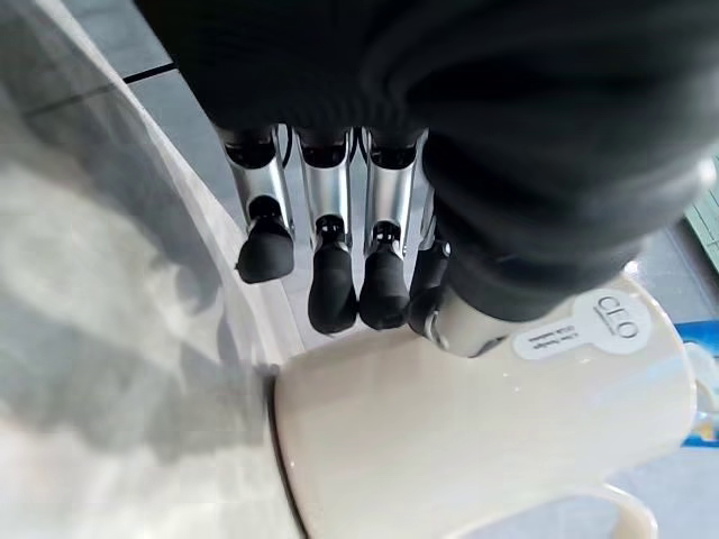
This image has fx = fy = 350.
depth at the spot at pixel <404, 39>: 4.9 cm.
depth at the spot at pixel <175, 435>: 7.2 cm.
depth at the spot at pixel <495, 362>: 12.7 cm.
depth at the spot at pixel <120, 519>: 5.2 cm.
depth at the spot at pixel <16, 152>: 5.4 cm.
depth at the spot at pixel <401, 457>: 12.3 cm.
